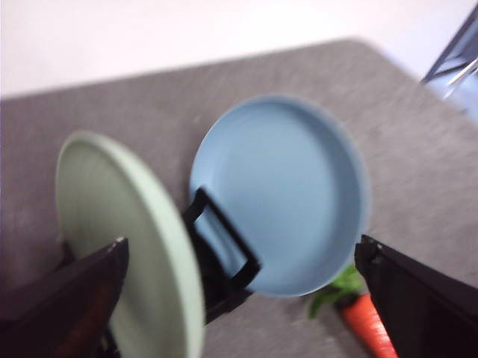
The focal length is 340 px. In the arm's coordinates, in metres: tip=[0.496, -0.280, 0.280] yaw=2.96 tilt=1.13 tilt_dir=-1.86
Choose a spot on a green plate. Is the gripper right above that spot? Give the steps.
Green plate: pixel (112, 216)
Spot straight below the gripper: (206, 340)
Gap right in the image ≈ -0.076 m
Gap up in the image ≈ 0.080 m
Image right, in the arm's axes = (cos(yaw), sin(yaw)) = (cos(2.96), sin(2.96)) = (-0.984, 0.181)
Image up, in the arm's axes = (-sin(yaw), cos(yaw)) = (-0.181, -0.984)
Move = gap right · image right + gap up · image up = -0.076 · (-0.984, 0.181) + 0.080 · (-0.181, -0.984) = (0.060, -0.092) m
New position = tip + move = (0.496, -0.280) + (0.060, -0.092) = (0.556, -0.372) m
Length of the move = √(0.060² + (-0.092)²) = 0.110 m
Lined up (within 0.02 m)? 0.110 ≥ 0.02, so no
